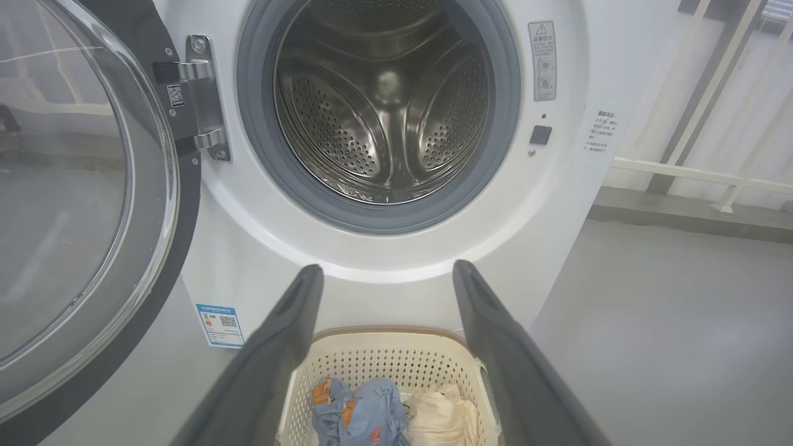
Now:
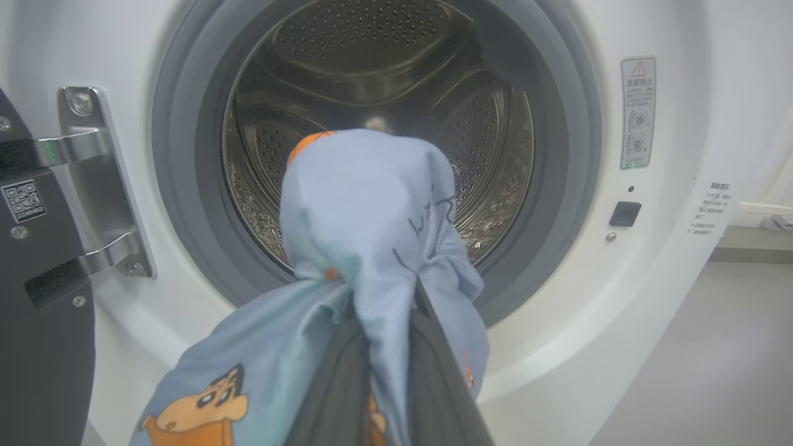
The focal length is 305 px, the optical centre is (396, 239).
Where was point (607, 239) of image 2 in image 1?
[529, 154]
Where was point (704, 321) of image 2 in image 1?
[687, 280]
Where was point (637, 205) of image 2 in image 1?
[549, 129]
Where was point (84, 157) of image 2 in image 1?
[200, 77]
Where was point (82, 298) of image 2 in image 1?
[196, 160]
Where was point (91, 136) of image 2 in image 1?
[204, 65]
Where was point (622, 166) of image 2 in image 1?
[535, 98]
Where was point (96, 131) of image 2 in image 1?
[207, 62]
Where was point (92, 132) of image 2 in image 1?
[205, 63]
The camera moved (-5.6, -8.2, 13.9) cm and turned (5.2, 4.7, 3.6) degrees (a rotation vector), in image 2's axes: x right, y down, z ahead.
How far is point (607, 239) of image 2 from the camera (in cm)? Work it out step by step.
Match in image 1: (529, 154)
Lens distortion: small
With the camera's turn undone = (529, 154) rotated by (-5.2, -4.7, -3.6) degrees = (493, 178)
Disparity in x = 493 - 607 = -114 px
Pixels from centre = 493 - 396 = 97 px
Depth = (focal length * move right - pixels from centre * move ahead) / disparity = (305 * (-5.6) - 97 * 13.9) / (-114) = (-1708 - 1348.3) / (-114) = -3056.3 / (-114) = 26.8 cm
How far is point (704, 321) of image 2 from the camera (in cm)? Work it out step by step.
Match in image 1: (687, 280)
Lens distortion: too large to triangulate
Depth ~ 89.1 cm
